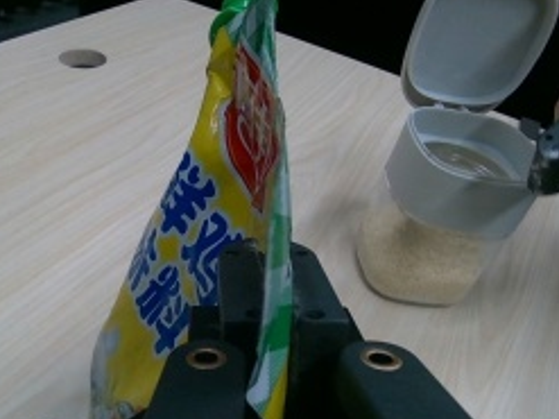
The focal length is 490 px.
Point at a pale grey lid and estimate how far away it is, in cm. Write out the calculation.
Position in the image: (485, 26)
Edge pixels: (410, 44), (544, 44)
Span in pixels = 544 - 410 = 134 px
Actual span ≈ 7.7 cm
Depth = focal length * actual span / span in pixels = 490 * 7.7 / 134 = 28.2 cm
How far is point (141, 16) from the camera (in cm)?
62.7
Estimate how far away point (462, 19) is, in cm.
28.0
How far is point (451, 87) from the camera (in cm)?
30.5
